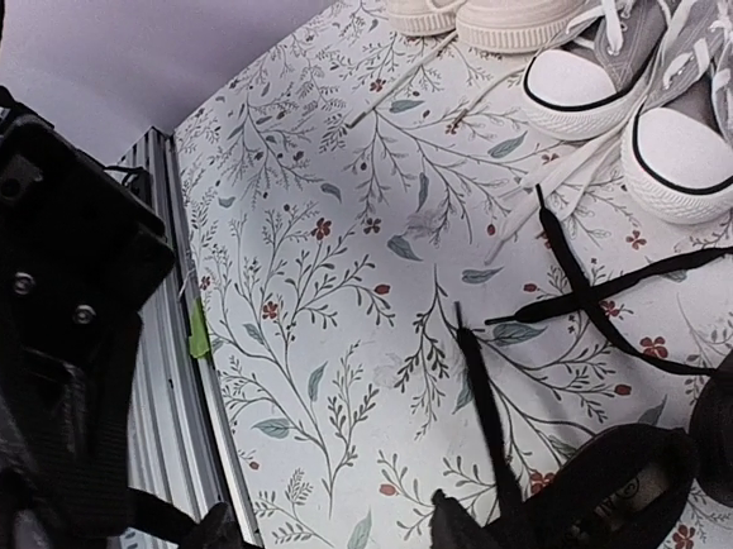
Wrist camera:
> Does moving the shoe at (677, 139) to the image centre require decreasing its x-coordinate?
Yes.
> To bring the shoe at (677, 139) to the middle of the view, should the image content be dragged left or right?
Left.
